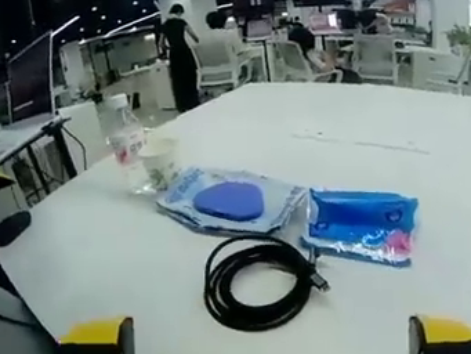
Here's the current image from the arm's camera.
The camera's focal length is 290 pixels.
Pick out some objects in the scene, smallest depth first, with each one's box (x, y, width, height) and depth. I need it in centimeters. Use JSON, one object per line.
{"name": "coiled black cable", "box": [204, 234, 125, 98], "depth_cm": 26.4}
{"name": "blue plastic packet", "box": [301, 191, 118, 76], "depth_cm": 32.3}
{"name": "white and blue packet", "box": [157, 167, 151, 68], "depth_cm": 40.2}
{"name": "blue oval object", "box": [193, 181, 71, 40], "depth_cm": 41.1}
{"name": "paper cup", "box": [140, 138, 38, 53], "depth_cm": 42.3}
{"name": "clear plastic bottle", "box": [105, 94, 44, 100], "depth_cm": 43.5}
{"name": "office chair", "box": [273, 41, 71, 42], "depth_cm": 248.8}
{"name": "office chair", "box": [354, 35, 45, 51], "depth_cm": 279.3}
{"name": "computer monitor", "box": [308, 12, 33, 21], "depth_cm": 292.3}
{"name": "office chair", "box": [193, 40, 54, 50], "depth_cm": 294.6}
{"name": "computer monitor", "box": [244, 18, 28, 21], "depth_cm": 330.9}

